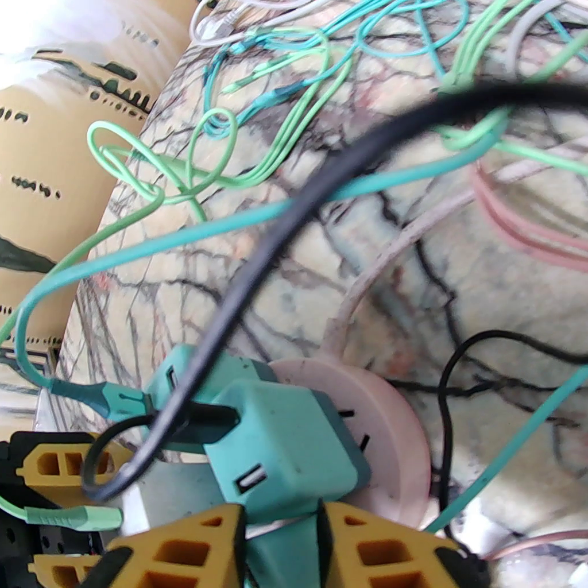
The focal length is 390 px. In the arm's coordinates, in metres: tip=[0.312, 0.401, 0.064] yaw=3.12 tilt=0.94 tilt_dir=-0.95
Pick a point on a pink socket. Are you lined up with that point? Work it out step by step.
Pink socket: at (398, 437)
Going straight down, the gripper lands at: (295, 489)
Offset right in the picture ≈ 0.010 m
Offset up in the picture ≈ 0.008 m
Picture right, in the arm's axes = (cos(yaw), sin(yaw)) = (cos(3.12), sin(3.12)) = (-1.000, 0.022)
Picture up, in the arm's axes = (-sin(yaw), cos(yaw)) = (-0.022, -1.000)
Move = offset right * picture right + offset up * picture up = 0.010 * (-1.000, 0.022) + 0.008 * (-0.022, -1.000) = (-0.010, -0.008) m
Goal = tip + move = (0.312, 0.401) + (-0.010, -0.008) = (0.302, 0.393) m
Length of the move = sqrt((-0.010)^2 + (-0.008)^2) = 0.013 m
Lined up (within 0.02 m)? 0.013 < 0.02, so yes
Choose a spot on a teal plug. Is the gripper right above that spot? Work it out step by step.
Teal plug: at (280, 549)
Going straight down, the gripper lands at: (295, 489)
Offset right in the picture ≈ -0.005 m
Offset up in the picture ≈ -0.019 m
Picture right, in the arm's axes = (cos(yaw), sin(yaw)) = (cos(3.12), sin(3.12)) = (-1.000, 0.022)
Picture up, in the arm's axes = (-sin(yaw), cos(yaw)) = (-0.022, -1.000)
Move = offset right * picture right + offset up * picture up = -0.005 * (-1.000, 0.022) + (-0.019) * (-0.022, -1.000) = (0.005, 0.019) m
Goal = tip + move = (0.312, 0.401) + (0.005, 0.019) = (0.317, 0.420) m
Length of the move = sqrt(0.005^2 + 0.019^2) = 0.01965 m
Lined up (within 0.02 m)? 0.01965 < 0.02, so yes
